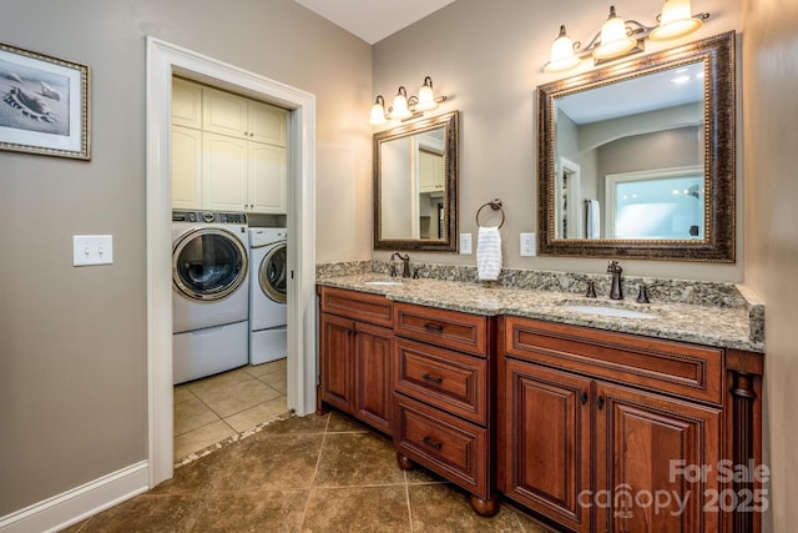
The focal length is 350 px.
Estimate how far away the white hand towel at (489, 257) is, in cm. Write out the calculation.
Endpoints: (489, 227), (489, 281)
Actual span: about 29.2 cm
Span in the image = 281 - 227 = 54 px
Depth = focal length * actual span / span in the image = 350 * 29.2 / 54 = 189.3 cm
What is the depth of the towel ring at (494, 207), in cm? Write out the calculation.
Endpoints: (498, 198), (498, 228)
Actual span: about 16.8 cm
Span in the image = 228 - 198 = 30 px
Depth = focal length * actual span / span in the image = 350 * 16.8 / 30 = 196.0 cm
